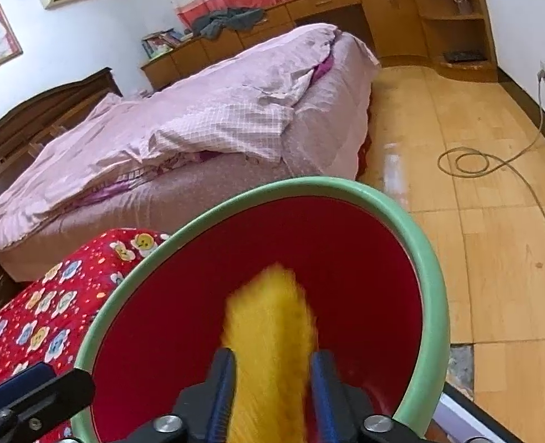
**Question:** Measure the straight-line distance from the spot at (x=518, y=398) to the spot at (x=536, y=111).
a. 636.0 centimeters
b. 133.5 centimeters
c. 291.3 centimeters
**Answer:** b

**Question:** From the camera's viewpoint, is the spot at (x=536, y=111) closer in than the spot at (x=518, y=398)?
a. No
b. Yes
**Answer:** a

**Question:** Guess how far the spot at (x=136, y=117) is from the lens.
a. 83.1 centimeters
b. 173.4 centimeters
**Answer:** b

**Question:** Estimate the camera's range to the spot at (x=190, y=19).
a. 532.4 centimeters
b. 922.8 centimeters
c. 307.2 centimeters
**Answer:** c

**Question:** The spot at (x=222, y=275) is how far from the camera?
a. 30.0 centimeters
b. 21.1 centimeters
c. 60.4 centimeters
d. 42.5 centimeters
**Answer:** a

